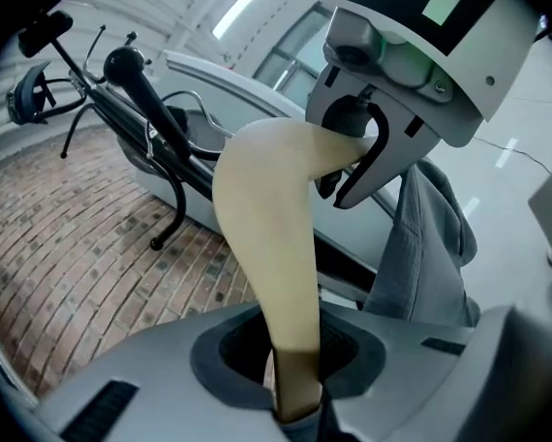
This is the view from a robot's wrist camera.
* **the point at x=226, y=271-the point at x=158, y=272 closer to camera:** The point at x=158, y=272
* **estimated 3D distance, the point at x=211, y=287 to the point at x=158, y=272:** 196 millimeters
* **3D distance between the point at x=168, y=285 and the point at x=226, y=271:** 226 millimeters
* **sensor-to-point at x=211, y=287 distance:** 488 millimeters
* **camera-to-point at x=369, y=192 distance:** 97 millimeters
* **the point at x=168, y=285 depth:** 403 millimeters
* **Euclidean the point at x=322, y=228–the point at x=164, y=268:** 592 millimeters
